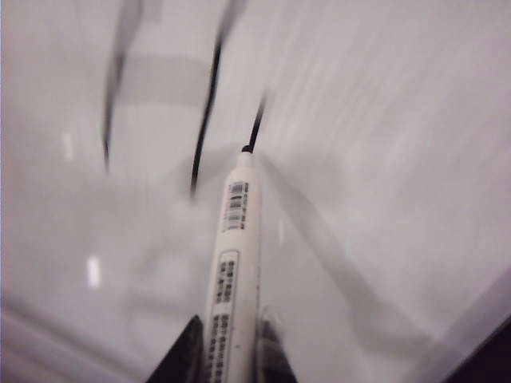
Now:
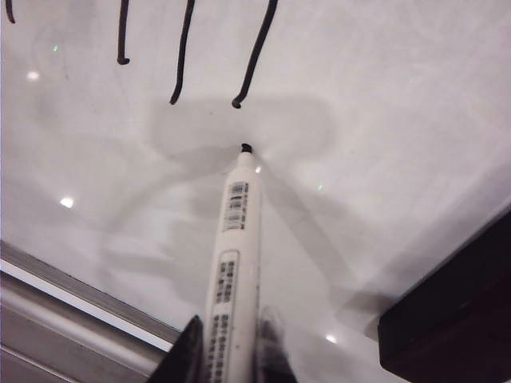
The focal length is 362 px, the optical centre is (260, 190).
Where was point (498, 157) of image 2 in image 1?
out of view
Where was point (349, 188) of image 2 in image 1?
[390, 282]
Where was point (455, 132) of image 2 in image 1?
[477, 237]
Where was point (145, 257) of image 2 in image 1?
hidden
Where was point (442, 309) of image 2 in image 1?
out of view
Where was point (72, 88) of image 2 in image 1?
[153, 207]
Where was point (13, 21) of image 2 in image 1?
[109, 161]
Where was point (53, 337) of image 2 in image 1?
out of view
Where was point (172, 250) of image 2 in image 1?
hidden
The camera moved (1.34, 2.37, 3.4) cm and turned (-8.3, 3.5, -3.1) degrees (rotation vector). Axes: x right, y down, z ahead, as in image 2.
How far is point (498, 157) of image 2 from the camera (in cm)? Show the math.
Same point in image 1: out of view, so can't triangulate
Depth by eye: about 14.1 cm
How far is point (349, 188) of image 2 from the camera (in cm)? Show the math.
Same point in image 1: (390, 282)
Lens distortion: small
Corrected for the turn = (390, 282) rotated by (8.3, -3.5, 3.1) degrees = (359, 233)
Shift in y = 233 - 188 = 45 px
Pixels from centre = 233 - 190 = 43 px
Depth = (focal length * move down - pixels from centre * move ahead) / shift = (362 * 2.37 - 43 * 3.4) / 45 = (857.94 - 146.2) / 45 = 711.74 / 45 = 15.8 cm
